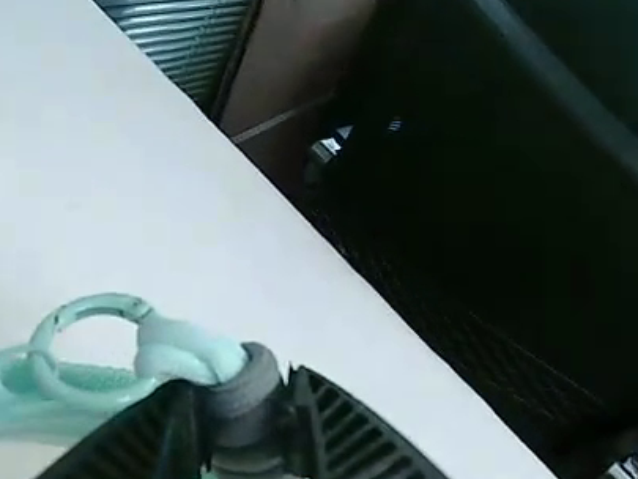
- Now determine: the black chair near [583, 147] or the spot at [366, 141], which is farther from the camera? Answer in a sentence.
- The more distant is the spot at [366, 141].
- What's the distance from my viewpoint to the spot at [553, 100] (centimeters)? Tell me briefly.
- Estimated at 60.1cm.
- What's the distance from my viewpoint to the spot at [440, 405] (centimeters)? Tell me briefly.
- About 51.0cm from the camera.
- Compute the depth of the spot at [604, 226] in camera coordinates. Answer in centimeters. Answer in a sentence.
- The spot at [604, 226] sits about 63.2cm away.
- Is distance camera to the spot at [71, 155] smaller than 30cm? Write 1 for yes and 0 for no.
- 0
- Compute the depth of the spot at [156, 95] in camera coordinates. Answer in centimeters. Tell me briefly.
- Depth: 57.3cm.
